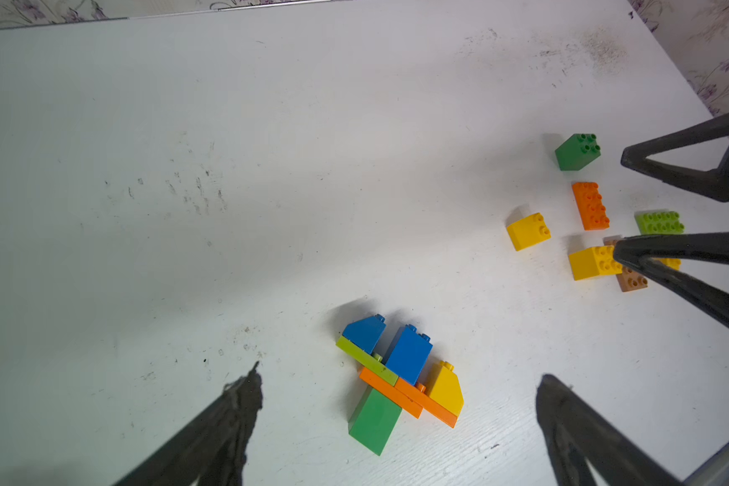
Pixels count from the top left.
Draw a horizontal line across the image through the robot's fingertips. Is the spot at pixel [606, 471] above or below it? below
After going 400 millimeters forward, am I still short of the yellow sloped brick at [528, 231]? no
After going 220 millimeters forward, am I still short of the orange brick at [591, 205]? yes
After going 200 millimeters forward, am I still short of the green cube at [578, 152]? yes
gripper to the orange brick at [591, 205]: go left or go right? right
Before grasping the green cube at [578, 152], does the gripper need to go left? no
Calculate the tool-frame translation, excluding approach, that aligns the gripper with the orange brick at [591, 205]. right: 262 millimeters; down: 54 millimeters
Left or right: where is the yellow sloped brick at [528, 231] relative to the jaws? right
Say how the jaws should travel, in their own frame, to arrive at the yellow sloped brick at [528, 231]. right: 158 millimeters; down: 64 millimeters; forward: 238 millimeters
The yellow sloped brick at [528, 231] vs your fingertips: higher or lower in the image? higher
